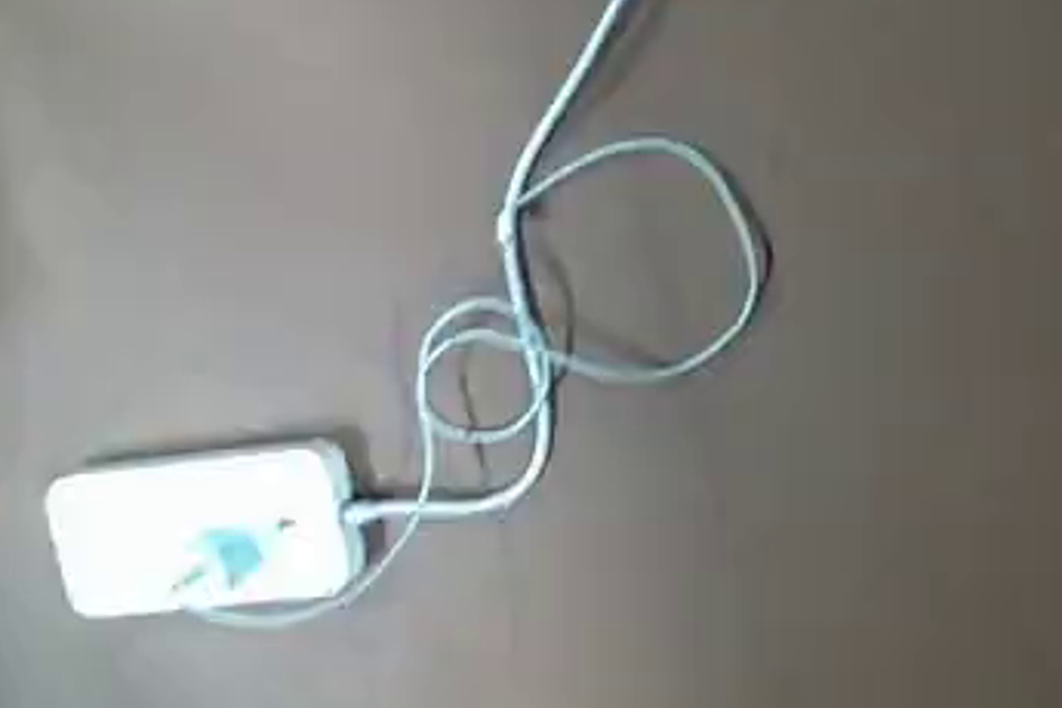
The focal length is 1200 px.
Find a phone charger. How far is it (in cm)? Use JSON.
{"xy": [223, 527], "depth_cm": 70.1}
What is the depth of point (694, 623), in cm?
70.6
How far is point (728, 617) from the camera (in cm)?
70.2
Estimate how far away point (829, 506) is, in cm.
68.2
